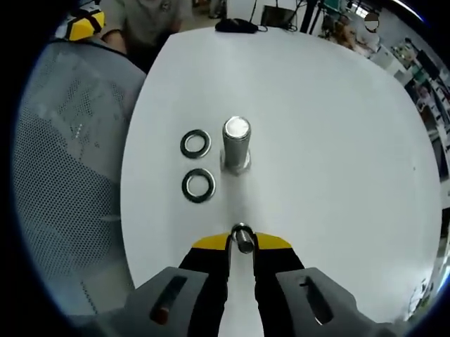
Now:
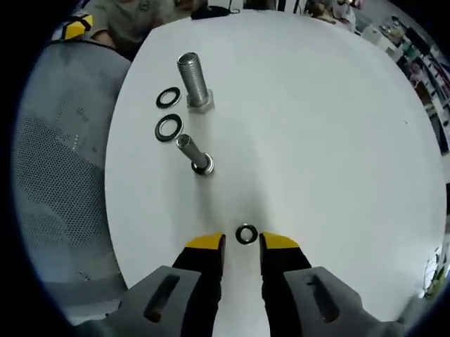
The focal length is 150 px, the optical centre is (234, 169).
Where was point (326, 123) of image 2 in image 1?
[348, 189]
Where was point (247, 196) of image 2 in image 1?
hidden
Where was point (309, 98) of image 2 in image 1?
[338, 161]
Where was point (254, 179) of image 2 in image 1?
hidden
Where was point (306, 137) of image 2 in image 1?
[329, 206]
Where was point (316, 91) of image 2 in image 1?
[344, 151]
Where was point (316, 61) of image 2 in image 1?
[346, 108]
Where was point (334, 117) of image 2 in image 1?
[355, 181]
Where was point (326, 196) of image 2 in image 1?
[335, 256]
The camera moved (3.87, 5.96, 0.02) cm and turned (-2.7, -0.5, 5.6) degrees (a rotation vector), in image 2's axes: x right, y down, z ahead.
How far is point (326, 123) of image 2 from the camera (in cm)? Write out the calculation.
Same point in image 1: (348, 189)
Lens distortion: too large to triangulate
Depth by eye ≈ 14.9 cm
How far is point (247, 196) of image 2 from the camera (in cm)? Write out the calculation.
Same point in image 1: hidden, so can't triangulate
Depth by eye ≈ 13.3 cm
